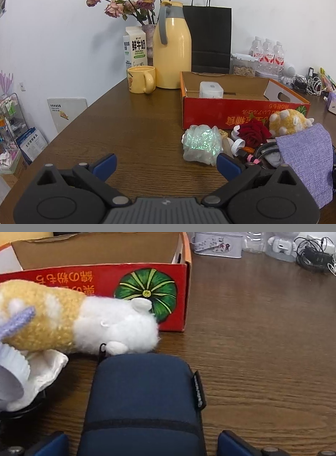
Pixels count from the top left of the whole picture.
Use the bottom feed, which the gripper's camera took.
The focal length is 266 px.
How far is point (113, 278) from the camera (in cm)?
22.7
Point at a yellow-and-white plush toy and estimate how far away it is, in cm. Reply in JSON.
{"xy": [72, 320], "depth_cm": 18.2}
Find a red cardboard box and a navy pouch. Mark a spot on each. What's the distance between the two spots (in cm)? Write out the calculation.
Red cardboard box: at (72, 282), depth ≈ 23.3 cm
Navy pouch: at (143, 418), depth ≈ 12.7 cm
Gap in the image plane ≈ 12.6 cm
Depth gap = 23.3 - 12.7 = 10.6 cm
Total distance = √(gap in the image plane² + depth gap²) = √(12.6² + 10.6²) = 16.5 cm
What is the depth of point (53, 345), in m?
0.178
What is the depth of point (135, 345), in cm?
19.8
